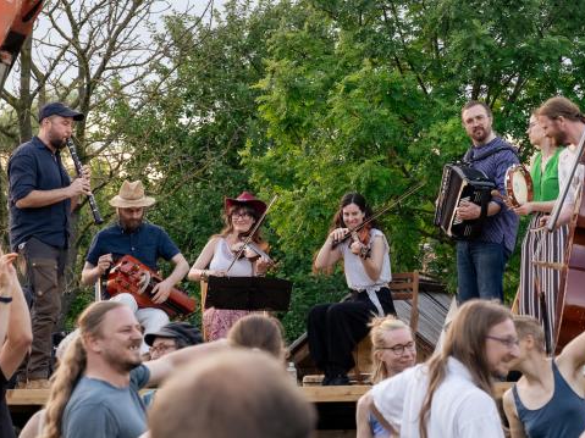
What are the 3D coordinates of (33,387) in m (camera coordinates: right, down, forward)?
(-1.80, 1.17, 10.41)

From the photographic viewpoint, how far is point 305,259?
92.4 feet

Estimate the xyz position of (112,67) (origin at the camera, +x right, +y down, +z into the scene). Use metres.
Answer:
(-2.79, -2.35, 23.20)

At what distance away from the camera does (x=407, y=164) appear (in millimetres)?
20962

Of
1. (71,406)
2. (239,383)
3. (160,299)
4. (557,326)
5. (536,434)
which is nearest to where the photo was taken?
(239,383)

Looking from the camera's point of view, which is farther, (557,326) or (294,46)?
(294,46)

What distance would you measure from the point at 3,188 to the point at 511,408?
1778cm

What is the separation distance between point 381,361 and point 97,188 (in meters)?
14.9

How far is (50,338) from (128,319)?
4929 mm

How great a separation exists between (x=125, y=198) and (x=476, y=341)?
6.25 metres

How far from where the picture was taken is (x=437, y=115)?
2032 cm

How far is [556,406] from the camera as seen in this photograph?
671 cm

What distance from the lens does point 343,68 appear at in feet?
72.3

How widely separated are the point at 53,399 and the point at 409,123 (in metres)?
15.5

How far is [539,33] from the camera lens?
20.9 m

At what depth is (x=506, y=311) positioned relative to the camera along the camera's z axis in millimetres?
5820

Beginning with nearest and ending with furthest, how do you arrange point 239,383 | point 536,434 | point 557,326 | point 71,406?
point 239,383
point 71,406
point 536,434
point 557,326

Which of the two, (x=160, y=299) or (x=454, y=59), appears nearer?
(x=160, y=299)

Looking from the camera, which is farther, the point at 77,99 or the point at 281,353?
the point at 77,99

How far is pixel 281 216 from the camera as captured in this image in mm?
22005

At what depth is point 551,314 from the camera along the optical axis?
918 centimetres

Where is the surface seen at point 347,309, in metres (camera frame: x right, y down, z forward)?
(0.40, 0.66, 10.85)

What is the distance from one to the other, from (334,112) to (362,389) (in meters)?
11.2
